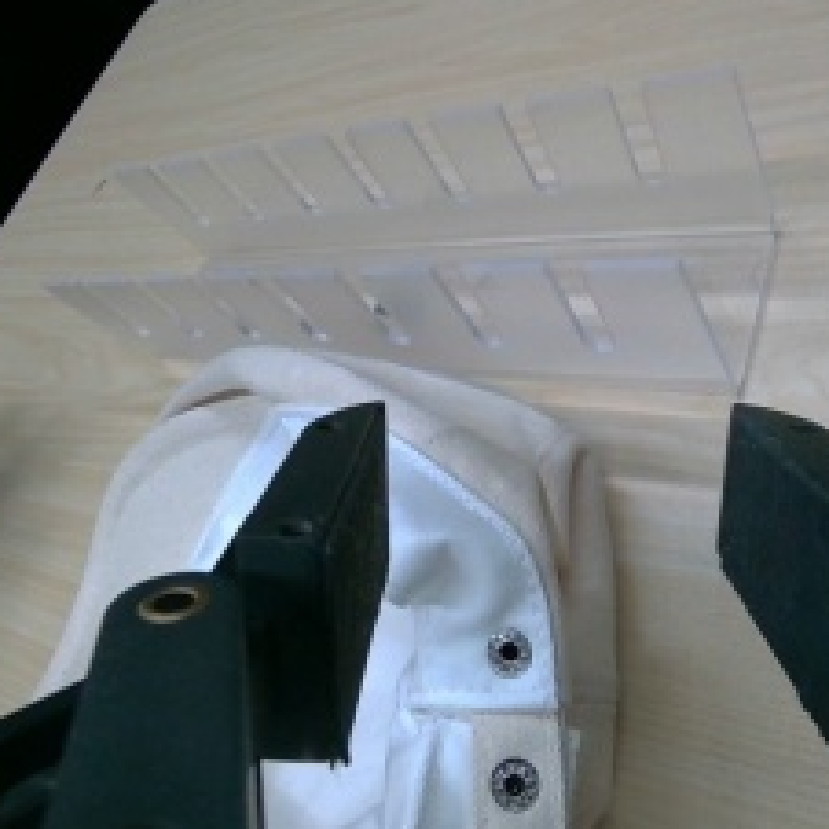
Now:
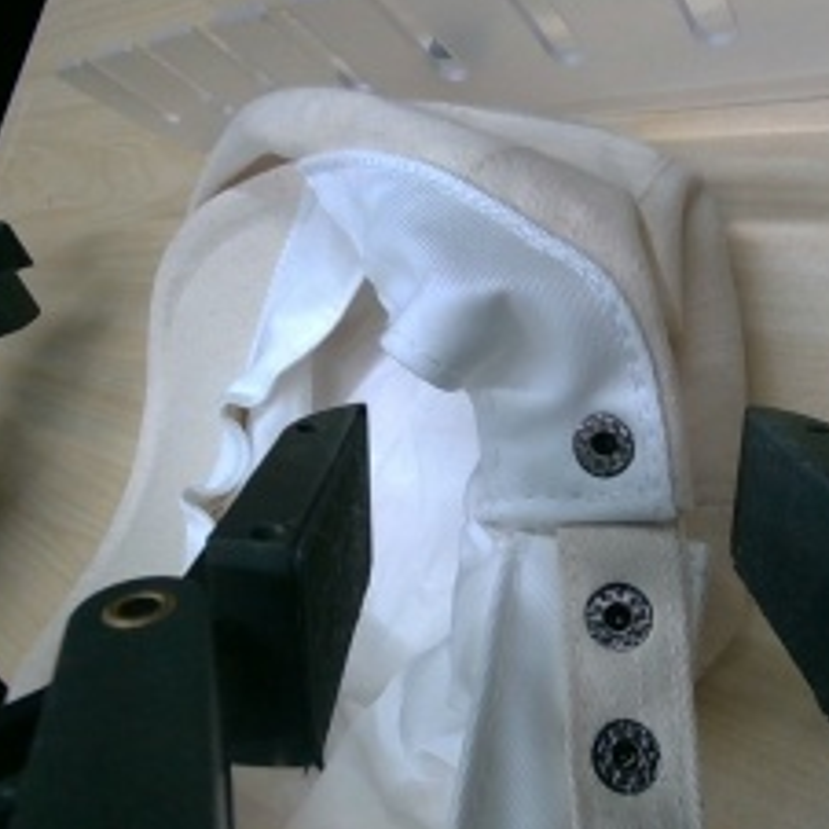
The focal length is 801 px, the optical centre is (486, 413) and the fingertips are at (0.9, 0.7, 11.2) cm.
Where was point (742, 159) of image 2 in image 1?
[616, 429]
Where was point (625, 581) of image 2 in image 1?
[521, 757]
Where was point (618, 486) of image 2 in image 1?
[518, 684]
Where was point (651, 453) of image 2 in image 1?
[542, 660]
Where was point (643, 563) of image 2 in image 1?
[535, 743]
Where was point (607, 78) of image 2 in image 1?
[518, 359]
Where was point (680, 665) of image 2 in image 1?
[558, 824]
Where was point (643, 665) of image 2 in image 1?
[531, 824]
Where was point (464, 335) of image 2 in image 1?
[416, 569]
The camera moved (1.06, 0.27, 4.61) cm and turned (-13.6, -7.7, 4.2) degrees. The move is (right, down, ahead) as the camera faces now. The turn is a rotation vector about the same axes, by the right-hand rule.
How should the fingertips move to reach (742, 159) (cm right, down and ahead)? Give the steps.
In image 1: (616, 429)
Lens distortion: small
Without the rotation = (616, 429) rotated by (13.6, 7.7, -4.2) degrees = (729, 219)
Parallax in y = 219 - 159 = 60 px
Pixels from centre = 219 - 413 = -194 px
Depth = (focal length * move down - pixels from centre * move ahead) / parallax = (801 * 0.27 - (-194) * 4.61) / 60 = (216.27 - (-894.34)) / 60 = 1110.61 / 60 = 18.5 cm
Right of the camera = (x - centre x) * depth / focal length = (742 - 486) * 18.5 / 801 = 5.9 cm
Down from the camera = (y - centre y) * depth / focal length = (159 - 413) * 18.5 / 801 = -5.9 cm
From the fingertips = (right, down, depth) - fingertips = (5.9, -5.9, 18.5) - (0.9, 0.7, 11.2) = (5.0, -6.6, 7.3) cm
Between the fingers? no
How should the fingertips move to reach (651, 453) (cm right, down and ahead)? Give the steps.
In image 1: (542, 660)
Lens distortion: small
Without the rotation = (542, 660) rotated by (13.6, 7.7, -4.2) degrees = (658, 457)
Parallax in x = 658 - 651 = 7 px, too small to triangulate
Depth by eye ≈ 9.4 cm
Right of the camera = (x - centre x) * depth / focal length = (651 - 486) * 9.4 / 801 = 1.9 cm
Down from the camera = (y - centre y) * depth / focal length = (453 - 413) * 9.4 / 801 = 0.5 cm
From the fingertips = (right, down, depth) - fingertips = (1.9, 0.5, 9.4) - (0.9, 0.7, 11.2) = (1.0, -0.2, -1.8) cm
Between the fingers? yes
